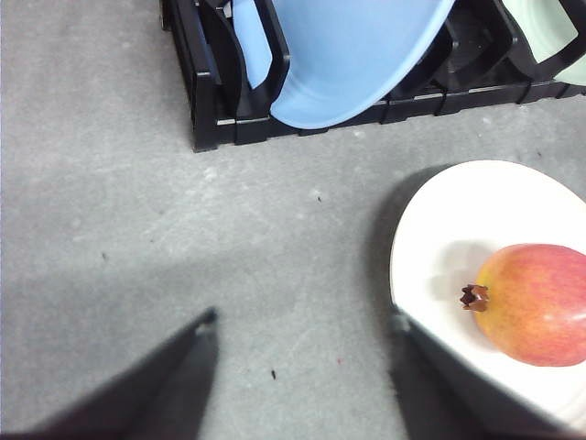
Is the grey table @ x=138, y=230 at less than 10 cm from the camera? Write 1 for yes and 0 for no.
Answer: 0
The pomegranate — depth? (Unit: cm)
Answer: 23.8
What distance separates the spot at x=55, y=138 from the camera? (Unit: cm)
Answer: 27.4
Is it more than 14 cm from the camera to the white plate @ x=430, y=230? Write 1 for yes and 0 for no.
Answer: 1
